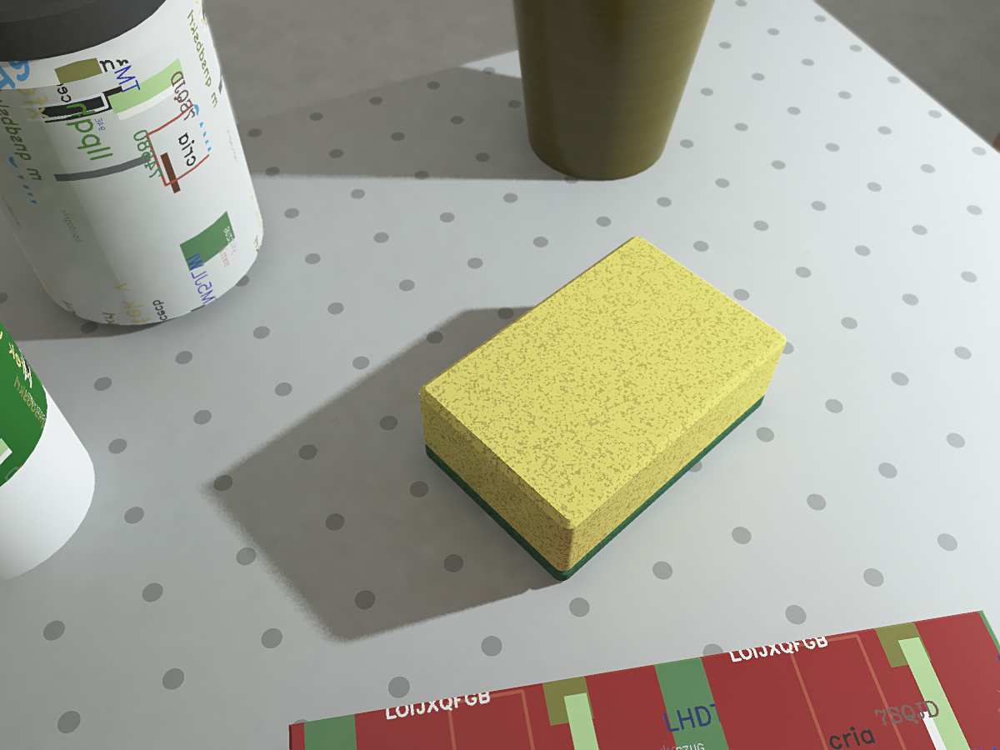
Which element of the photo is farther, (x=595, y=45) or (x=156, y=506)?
(x=595, y=45)

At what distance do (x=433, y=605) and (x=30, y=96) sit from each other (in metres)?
0.186

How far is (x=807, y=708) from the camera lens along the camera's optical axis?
21.8 cm

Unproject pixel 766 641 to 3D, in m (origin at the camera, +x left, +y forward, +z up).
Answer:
(-0.078, 0.267, -0.078)

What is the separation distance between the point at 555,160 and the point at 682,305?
0.394ft

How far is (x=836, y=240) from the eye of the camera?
14.51 inches

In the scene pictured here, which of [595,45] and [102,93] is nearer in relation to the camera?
[102,93]

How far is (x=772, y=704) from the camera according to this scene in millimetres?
219

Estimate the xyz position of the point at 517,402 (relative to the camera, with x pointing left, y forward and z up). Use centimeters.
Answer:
(-0.5, 27.4, -0.8)

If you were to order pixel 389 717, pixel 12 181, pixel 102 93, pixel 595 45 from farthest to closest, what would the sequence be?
pixel 595 45, pixel 12 181, pixel 102 93, pixel 389 717

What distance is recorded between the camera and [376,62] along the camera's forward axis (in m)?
1.974

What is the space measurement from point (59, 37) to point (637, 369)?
0.189 m

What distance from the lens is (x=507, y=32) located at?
6.712ft

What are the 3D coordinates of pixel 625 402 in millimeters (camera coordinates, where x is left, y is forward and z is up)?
(-38, 274, -8)

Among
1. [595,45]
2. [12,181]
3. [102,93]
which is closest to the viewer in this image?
[102,93]

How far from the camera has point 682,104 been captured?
42.3 cm

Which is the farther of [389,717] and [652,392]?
[652,392]

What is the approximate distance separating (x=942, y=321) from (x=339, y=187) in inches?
9.72

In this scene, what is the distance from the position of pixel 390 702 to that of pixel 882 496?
0.555 feet

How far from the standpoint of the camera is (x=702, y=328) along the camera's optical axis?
292 mm

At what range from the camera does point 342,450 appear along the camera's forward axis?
1.006 feet

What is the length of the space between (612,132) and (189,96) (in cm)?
16.4

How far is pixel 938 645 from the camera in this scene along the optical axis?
22.8 centimetres
